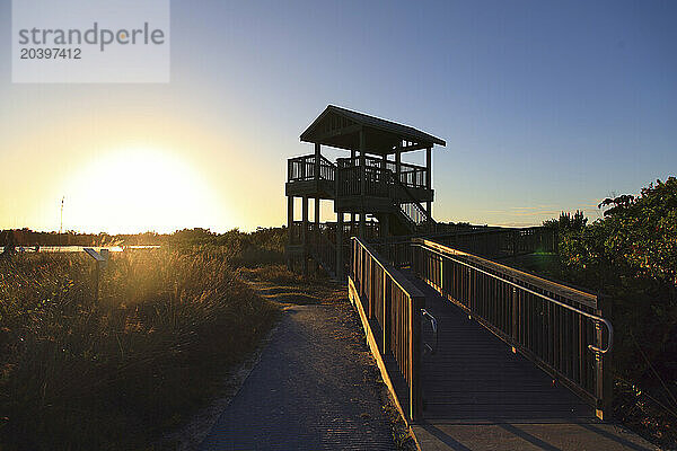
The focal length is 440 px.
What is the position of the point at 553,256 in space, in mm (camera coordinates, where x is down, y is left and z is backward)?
(1108, -7677, -15633)

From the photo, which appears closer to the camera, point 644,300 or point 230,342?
point 644,300

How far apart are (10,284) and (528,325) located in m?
9.39

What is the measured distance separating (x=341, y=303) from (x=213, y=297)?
461 centimetres

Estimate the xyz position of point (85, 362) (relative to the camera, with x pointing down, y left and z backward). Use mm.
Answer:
(1595, 2948, -5094)

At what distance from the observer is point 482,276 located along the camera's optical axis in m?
6.99

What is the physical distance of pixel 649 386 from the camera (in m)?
4.80

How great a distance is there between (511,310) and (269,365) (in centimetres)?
366

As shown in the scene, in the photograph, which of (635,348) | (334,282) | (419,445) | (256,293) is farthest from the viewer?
(334,282)

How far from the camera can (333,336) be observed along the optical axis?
28.0 ft

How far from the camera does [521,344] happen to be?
5.58 m

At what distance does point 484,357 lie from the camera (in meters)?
5.76

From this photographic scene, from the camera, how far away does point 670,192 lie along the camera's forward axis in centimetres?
779

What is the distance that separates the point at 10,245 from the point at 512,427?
57.0 ft

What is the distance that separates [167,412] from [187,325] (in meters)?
2.27

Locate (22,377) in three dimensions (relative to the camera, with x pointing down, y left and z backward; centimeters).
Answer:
(162, 338, -468)

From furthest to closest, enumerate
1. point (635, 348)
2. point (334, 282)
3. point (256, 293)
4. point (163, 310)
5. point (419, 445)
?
point (334, 282)
point (256, 293)
point (163, 310)
point (635, 348)
point (419, 445)

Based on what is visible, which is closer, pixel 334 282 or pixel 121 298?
pixel 121 298

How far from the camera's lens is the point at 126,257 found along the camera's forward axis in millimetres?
10836

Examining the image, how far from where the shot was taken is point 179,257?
1231 centimetres

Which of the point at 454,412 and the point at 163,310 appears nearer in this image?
the point at 454,412

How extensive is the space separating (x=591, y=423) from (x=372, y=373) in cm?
290

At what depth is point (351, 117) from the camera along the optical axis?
56.0 ft
